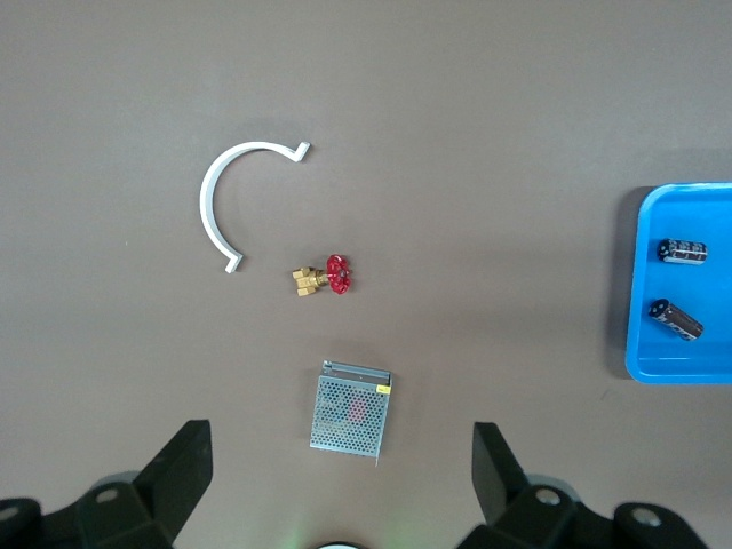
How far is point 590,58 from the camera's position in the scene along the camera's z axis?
543 mm

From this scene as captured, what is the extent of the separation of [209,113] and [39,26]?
23.8 centimetres

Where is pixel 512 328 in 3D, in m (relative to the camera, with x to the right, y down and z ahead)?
(0.199, 0.069, 0.614)

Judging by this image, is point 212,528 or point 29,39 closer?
point 29,39

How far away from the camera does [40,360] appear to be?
0.65m

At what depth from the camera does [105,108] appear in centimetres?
57.8

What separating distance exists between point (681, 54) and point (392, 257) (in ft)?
1.42

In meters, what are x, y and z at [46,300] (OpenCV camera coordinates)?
(-0.466, 0.030, 0.633)

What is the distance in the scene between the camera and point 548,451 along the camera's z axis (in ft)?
2.12

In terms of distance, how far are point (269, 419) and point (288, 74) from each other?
479 millimetres

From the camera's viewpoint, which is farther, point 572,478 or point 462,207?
point 572,478

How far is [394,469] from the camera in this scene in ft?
2.18

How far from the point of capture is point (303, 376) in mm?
641

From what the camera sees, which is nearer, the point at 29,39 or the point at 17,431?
the point at 29,39

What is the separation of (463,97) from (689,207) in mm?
326

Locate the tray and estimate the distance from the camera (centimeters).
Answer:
(683, 285), 59.0 centimeters

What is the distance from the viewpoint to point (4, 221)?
0.61 m

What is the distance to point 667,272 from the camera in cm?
58.8
